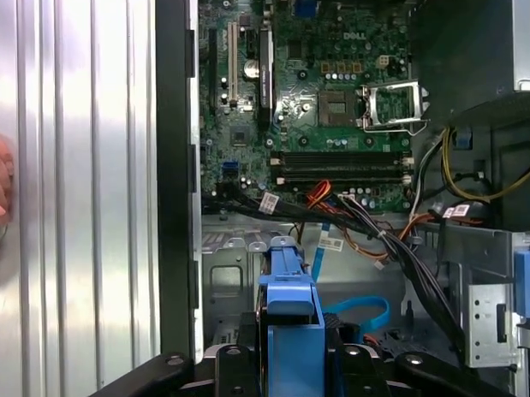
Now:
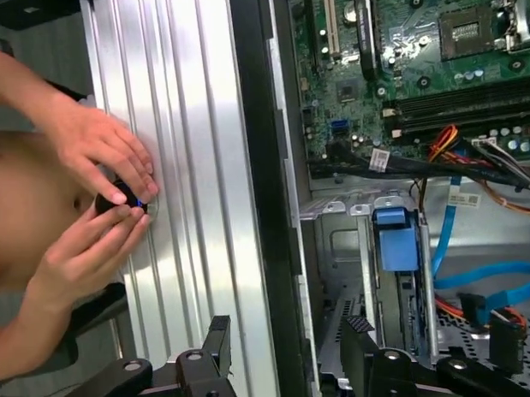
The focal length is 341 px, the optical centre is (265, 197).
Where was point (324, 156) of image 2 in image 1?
[214, 193]
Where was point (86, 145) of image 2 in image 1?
out of view
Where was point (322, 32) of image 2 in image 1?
[223, 80]
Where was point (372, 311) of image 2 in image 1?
hidden
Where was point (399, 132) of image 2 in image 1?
[282, 180]
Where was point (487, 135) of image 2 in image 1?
[348, 192]
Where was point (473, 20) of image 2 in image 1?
[342, 100]
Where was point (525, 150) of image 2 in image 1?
[372, 207]
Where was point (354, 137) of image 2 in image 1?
[243, 179]
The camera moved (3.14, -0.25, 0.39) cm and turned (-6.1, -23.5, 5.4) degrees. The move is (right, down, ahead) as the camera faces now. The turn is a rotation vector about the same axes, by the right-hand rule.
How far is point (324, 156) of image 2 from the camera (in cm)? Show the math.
In image 1: (214, 193)
Lens distortion: small
Without the rotation = (214, 193) rotated by (6.1, 23.5, -5.4) degrees = (354, 154)
Shift in x = 354 - 324 = 30 px
Pixels from centre = 354 - 265 = 89 px
Depth = (focal length * move right - pixels from centre * move ahead) / shift = (341 * 3.14 - 89 * 0.39) / 30 = (1070.74 - 34.71) / 30 = 1036.03 / 30 = 34.5 cm
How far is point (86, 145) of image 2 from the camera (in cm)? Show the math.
In image 1: out of view, so can't triangulate
Depth by eye ≈ 41.1 cm
